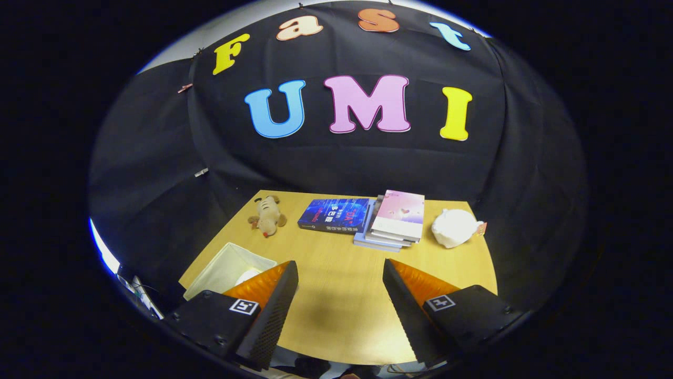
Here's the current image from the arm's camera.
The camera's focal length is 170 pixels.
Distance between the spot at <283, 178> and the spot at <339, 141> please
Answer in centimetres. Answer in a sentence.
In the real scene, the spot at <283, 178> and the spot at <339, 141> are separated by 42.0 centimetres, point to point.
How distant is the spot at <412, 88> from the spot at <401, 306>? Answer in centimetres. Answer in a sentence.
Measured point to point, the spot at <401, 306> and the spot at <412, 88> are 78.2 centimetres apart.
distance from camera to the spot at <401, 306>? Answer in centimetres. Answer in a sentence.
The distance between the lens and the spot at <401, 306> is 8.9 centimetres.
